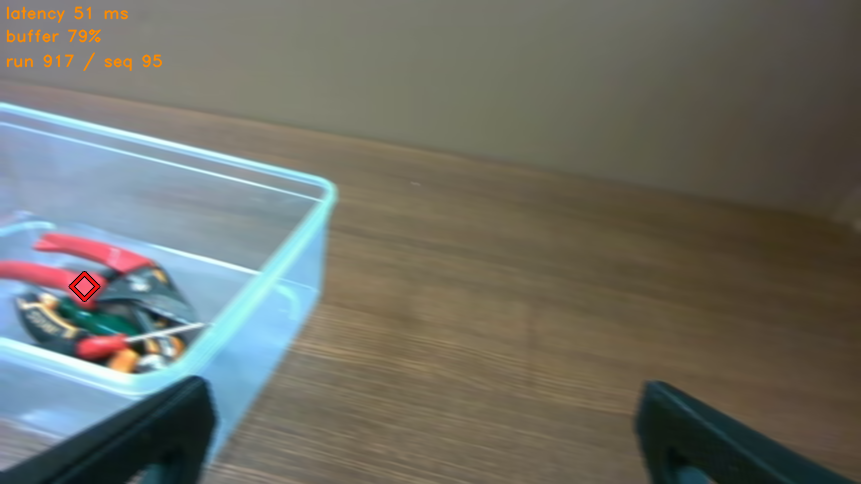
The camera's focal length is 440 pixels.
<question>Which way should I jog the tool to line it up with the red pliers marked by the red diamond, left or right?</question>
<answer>left</answer>
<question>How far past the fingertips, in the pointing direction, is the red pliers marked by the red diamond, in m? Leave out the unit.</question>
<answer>0.172</answer>
